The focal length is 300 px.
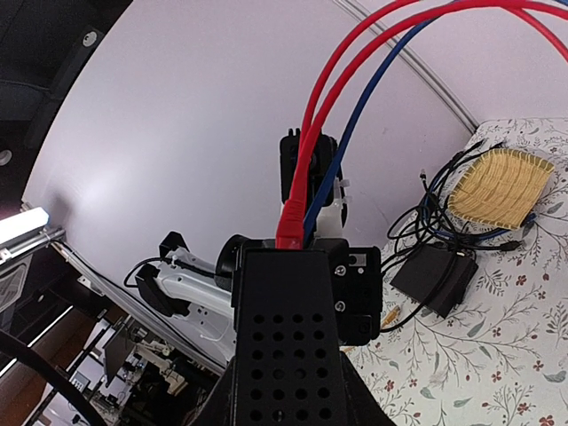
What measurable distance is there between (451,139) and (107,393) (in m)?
4.100

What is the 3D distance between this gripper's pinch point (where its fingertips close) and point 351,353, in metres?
0.509

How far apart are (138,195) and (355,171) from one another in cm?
56.6

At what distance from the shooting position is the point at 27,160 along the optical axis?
217.8 cm

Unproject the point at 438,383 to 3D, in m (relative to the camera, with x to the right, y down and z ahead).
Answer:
(0.206, 0.232, 0.326)

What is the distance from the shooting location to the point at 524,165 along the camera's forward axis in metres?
0.401

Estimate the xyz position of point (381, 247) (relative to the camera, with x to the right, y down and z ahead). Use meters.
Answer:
(0.253, 0.094, 0.771)

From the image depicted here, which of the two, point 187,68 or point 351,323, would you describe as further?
point 187,68

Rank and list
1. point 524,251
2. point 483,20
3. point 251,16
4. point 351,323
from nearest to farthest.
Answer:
point 351,323, point 524,251, point 483,20, point 251,16

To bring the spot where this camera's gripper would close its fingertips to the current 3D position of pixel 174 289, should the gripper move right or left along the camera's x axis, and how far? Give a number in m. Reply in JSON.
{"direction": "left", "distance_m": 0.148}

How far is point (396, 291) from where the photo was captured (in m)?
0.555

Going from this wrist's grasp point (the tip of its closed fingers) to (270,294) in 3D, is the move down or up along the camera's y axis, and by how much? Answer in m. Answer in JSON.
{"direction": "up", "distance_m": 0.029}

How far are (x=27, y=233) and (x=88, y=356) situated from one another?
3984mm

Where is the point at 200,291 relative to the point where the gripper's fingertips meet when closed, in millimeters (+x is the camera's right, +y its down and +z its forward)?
(-107, 47, 264)

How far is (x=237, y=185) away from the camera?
2.429ft

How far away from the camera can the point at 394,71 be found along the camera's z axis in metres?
0.683

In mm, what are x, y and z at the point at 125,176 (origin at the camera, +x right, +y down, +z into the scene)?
(-426, -94, 727)

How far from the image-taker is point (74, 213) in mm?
747

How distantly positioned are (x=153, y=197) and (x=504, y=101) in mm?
885

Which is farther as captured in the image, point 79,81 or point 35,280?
point 35,280

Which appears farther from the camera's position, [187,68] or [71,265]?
[71,265]

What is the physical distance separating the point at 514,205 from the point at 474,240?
9.1 cm

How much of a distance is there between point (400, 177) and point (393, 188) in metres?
0.034

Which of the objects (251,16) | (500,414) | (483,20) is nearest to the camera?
(500,414)

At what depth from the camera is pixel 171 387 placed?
126.2cm

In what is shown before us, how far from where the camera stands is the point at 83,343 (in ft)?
12.140

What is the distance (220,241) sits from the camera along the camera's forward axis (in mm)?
770
